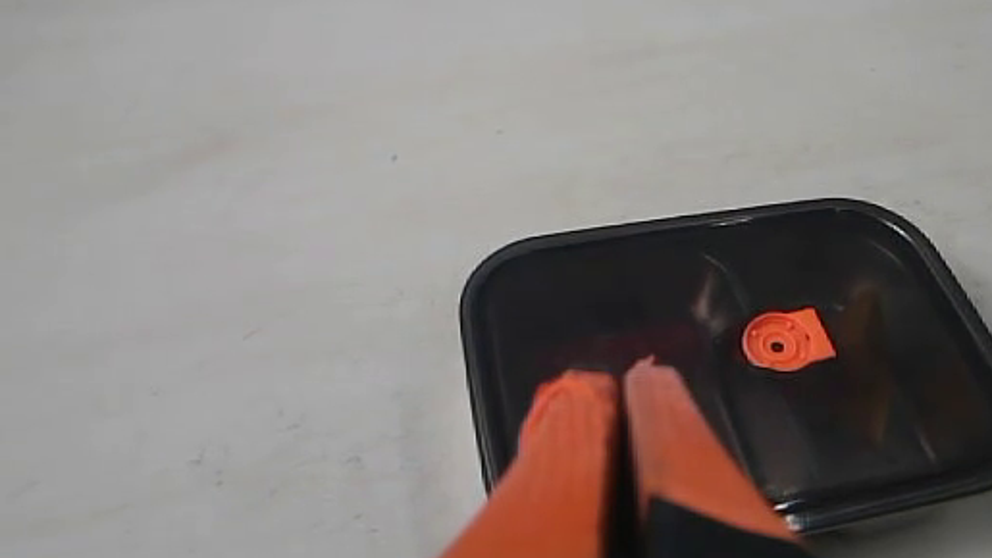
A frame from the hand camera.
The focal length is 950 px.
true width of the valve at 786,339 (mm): 36
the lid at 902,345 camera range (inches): 17.7
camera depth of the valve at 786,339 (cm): 40.8
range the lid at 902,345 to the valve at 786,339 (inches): 3.0
